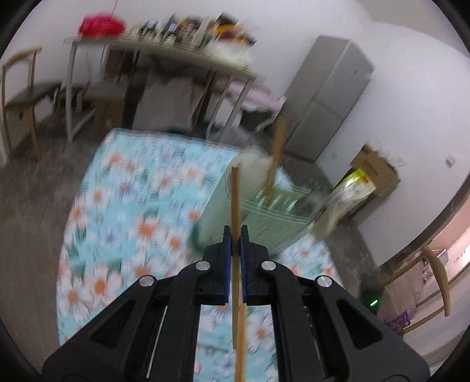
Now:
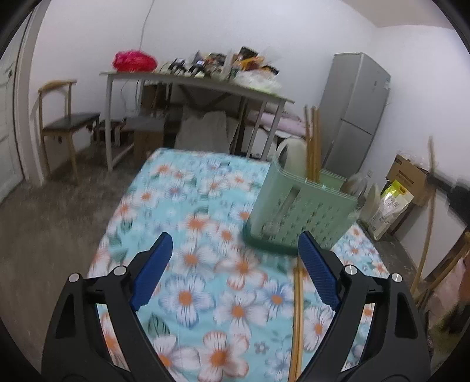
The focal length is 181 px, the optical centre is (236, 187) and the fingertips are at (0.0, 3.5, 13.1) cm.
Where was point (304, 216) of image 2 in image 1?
[254, 231]
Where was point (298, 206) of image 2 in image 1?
[247, 225]
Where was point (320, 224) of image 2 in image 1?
[270, 237]
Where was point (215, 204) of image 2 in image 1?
[165, 204]
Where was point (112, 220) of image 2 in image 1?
[67, 227]
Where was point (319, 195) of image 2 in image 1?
[269, 219]
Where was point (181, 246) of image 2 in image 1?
[132, 257]
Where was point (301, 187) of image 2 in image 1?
[251, 211]
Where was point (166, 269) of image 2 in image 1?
[120, 285]
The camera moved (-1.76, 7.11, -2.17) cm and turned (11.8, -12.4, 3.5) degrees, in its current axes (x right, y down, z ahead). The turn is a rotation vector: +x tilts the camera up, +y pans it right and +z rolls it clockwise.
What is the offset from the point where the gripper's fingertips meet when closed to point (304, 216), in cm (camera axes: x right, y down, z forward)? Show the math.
Match in image 1: (254, 231)
Lens distortion: small
With the camera's turn undone = (254, 231) rotated by (-11.8, 12.4, -3.5) degrees = (303, 274)
Shift in y = 274 - 216 = 58 px
Pixels from centre = 274 - 187 = 87 px
Depth = (focal length × move down - pixels from centre × move ahead) / shift = (181 × 7.11 - 87 × (-2.17)) / 58 = (1286.91 - (-188.79)) / 58 = 1475.7 / 58 = 25.4 cm
Right of the camera ≈ 10.2 cm
Down from the camera ≈ 4.4 cm
From the fingertips = (right, down, depth) - fingertips = (10.2, 4.4, 25.4) - (0.0, 3.5, 13.1) = (10.2, 0.9, 12.3) cm
Is that point where the fingertips would close? no
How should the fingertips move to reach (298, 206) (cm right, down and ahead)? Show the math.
Match in image 1: (247, 225)
Lens distortion: small
With the camera's turn undone = (247, 225) rotated by (-11.8, 12.4, -3.5) degrees = (294, 267)
Shift in y = 267 - 206 = 61 px
Pixels from centre = 267 - 187 = 80 px
Depth = (focal length × move down - pixels from centre × move ahead) / shift = (181 × 7.11 - 80 × (-2.17)) / 61 = (1286.91 - (-173.6)) / 61 = 1460.51 / 61 = 23.9 cm
Right of the camera ≈ 8.6 cm
Down from the camera ≈ 2.6 cm
From the fingertips = (right, down, depth) - fingertips = (8.6, 2.6, 23.9) - (0.0, 3.5, 13.1) = (8.6, -0.9, 10.8) cm
Is that point where the fingertips would close? no
